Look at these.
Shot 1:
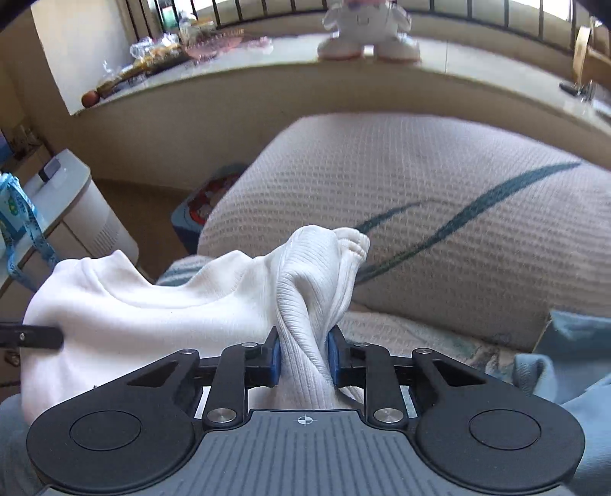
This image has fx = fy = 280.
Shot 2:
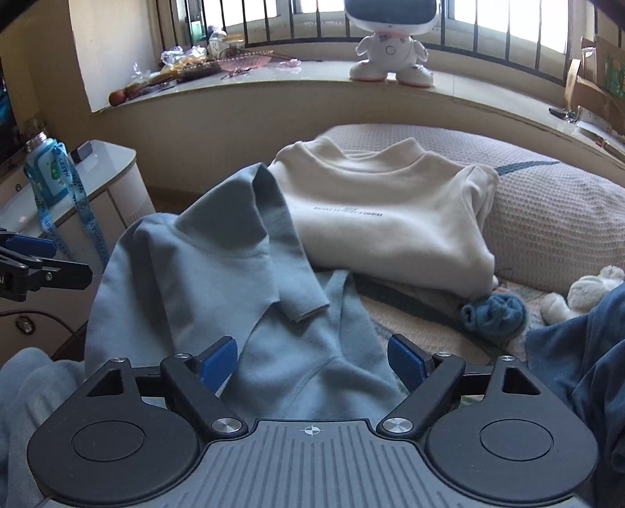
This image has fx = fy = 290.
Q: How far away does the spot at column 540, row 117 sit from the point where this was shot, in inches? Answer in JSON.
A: {"answer_in": 18.1}
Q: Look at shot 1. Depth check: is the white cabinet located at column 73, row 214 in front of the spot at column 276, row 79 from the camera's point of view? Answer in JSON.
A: {"answer": true}
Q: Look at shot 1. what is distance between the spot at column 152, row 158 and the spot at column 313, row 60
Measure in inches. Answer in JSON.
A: {"answer_in": 29.3}
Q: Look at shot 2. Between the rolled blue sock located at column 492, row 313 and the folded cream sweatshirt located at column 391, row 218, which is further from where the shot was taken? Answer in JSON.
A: {"answer": "folded cream sweatshirt"}
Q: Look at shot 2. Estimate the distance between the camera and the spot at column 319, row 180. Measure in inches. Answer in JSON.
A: {"answer_in": 14.1}
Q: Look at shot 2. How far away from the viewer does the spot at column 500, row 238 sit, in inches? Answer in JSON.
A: {"answer_in": 12.0}
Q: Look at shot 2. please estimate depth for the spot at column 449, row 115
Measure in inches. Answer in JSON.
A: {"answer_in": 20.0}
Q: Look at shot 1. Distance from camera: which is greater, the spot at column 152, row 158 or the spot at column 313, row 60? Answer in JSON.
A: {"answer": "spot at column 152, row 158"}
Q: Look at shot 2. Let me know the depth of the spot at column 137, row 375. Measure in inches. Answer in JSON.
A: {"answer_in": 3.2}
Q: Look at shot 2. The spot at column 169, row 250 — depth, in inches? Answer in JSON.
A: {"answer_in": 10.3}
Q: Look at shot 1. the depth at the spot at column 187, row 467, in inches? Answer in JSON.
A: {"answer_in": 1.5}
